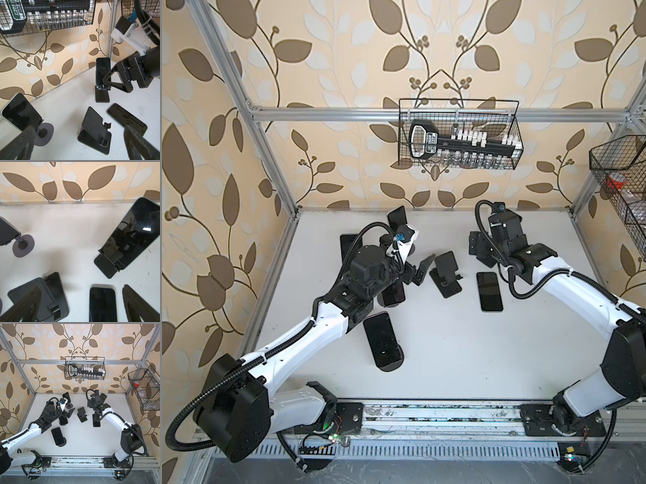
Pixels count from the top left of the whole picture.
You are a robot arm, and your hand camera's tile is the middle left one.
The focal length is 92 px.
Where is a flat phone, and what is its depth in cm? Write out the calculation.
Location: (102, 304)
Opposite edges: (89, 304), (115, 304)
Size in the image = 115 - 89 = 26 px
Physical size ≈ 7.0 cm
Distance = focal length × physical size / size in the image = 92 × 7.0 / 26 = 24.8 cm
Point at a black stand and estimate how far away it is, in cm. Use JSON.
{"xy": [104, 267], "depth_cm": 28.6}
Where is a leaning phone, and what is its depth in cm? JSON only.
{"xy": [139, 231], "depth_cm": 18.9}
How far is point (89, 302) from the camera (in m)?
0.257
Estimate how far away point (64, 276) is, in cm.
29.3
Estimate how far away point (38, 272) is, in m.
0.305
